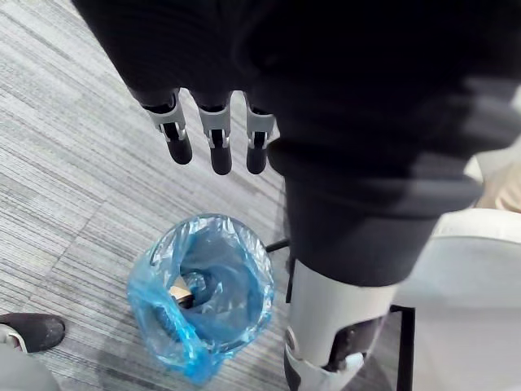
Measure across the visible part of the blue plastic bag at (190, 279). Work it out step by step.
True size ≈ 22.1 cm
Endpoints: (157, 243), (248, 342)
Size in the image = sqrt((248 - 157)^2 + (342 - 243)^2) = 134 px
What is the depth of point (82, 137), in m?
0.580
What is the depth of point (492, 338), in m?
0.754
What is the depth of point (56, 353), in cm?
45.8
